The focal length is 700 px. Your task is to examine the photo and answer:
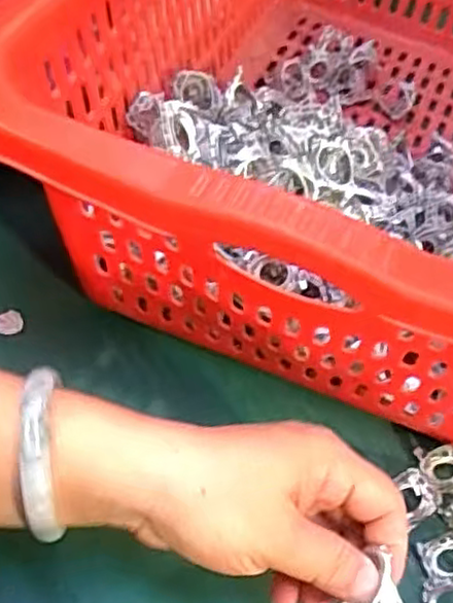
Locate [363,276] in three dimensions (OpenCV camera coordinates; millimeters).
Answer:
(48, -8, 246)

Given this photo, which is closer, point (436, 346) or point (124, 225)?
point (436, 346)

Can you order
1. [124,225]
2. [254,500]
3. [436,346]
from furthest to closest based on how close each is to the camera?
[124,225]
[436,346]
[254,500]

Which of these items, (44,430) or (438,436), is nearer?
(44,430)

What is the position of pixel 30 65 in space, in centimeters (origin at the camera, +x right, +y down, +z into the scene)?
(-8.3, -9.8, 32.7)

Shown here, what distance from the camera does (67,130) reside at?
28.0 centimetres

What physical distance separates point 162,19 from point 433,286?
26.9 centimetres

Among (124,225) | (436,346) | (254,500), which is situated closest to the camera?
(254,500)

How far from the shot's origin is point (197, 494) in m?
0.246

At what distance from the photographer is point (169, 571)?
0.324 meters

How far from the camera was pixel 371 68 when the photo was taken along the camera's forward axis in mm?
585

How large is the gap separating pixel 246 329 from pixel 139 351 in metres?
0.073

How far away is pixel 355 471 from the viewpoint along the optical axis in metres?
0.270

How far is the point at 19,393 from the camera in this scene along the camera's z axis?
0.871 ft

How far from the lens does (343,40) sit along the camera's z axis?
581mm

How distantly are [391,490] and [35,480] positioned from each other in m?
0.138

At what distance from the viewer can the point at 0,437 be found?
260mm

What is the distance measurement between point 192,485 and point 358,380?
0.136 m

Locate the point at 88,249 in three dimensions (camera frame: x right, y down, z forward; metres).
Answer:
(-0.067, -0.023, 0.356)

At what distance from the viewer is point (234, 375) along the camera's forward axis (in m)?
0.388

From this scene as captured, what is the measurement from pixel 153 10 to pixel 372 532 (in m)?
0.310

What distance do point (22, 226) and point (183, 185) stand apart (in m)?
0.203

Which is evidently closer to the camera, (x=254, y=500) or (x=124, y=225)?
(x=254, y=500)
